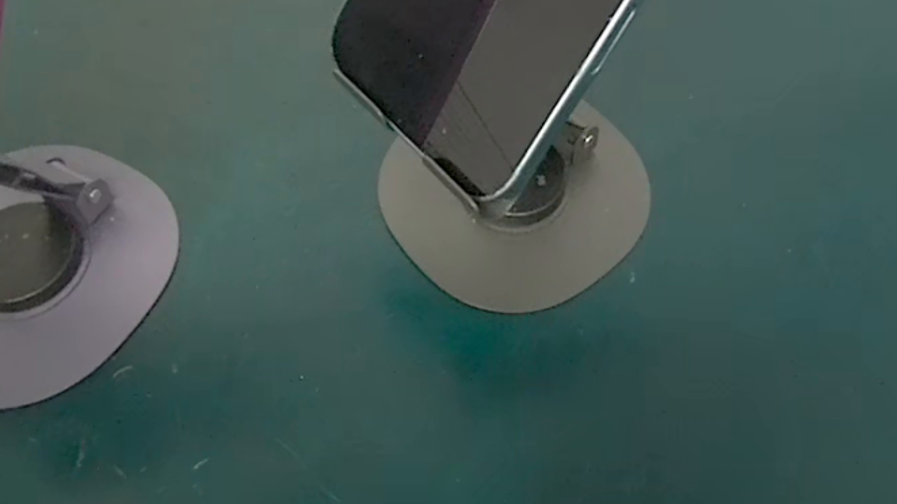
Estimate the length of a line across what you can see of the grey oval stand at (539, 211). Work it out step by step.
Real size ≈ 8.2 cm
Opposite edges: (394, 239), (650, 191)
Size in the image = √((650 - 394)² + (239 - 191)²) = 260 px
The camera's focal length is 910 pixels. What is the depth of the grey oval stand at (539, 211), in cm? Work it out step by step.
Distance = focal length · real size / size in the image = 910 · 8.2 / 260 = 28.7 cm
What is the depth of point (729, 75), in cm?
32.7
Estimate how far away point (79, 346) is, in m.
0.26
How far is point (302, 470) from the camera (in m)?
0.24
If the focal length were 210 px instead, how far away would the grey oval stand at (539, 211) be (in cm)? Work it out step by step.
Distance = focal length · real size / size in the image = 210 · 8.2 / 260 = 6.6 cm
